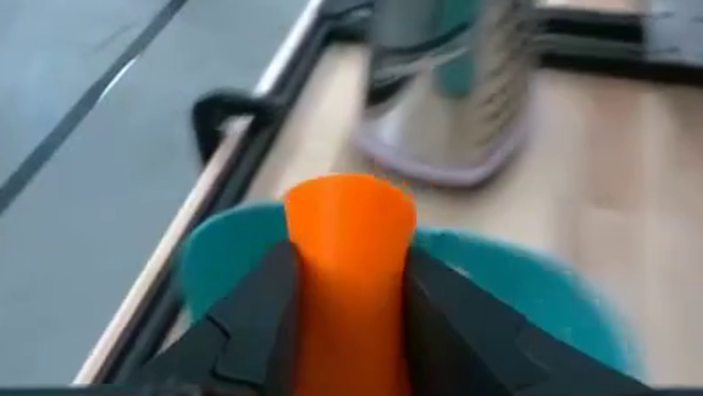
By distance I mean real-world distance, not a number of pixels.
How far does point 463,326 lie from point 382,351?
0.021 metres

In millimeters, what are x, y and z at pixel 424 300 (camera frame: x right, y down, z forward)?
(11, 15, 88)

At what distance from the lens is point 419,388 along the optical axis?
0.305 ft

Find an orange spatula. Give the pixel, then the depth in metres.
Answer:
(347, 287), 0.094 metres

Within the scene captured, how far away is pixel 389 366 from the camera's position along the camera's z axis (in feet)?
0.306

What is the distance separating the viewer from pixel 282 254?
101 millimetres

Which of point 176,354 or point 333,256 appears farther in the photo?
point 333,256

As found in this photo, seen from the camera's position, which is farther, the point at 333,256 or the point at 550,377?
the point at 333,256

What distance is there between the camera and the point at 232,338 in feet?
0.226

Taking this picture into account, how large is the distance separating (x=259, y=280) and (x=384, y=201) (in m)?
0.026

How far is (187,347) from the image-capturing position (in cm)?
6.6

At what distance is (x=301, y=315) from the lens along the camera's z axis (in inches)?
3.87

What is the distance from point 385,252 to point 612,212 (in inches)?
12.35

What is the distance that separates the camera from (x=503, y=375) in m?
0.065

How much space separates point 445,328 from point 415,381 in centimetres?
1.9

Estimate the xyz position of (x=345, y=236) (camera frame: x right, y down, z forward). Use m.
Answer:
(-0.001, 0.006, 0.096)

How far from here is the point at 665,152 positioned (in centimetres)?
39.5
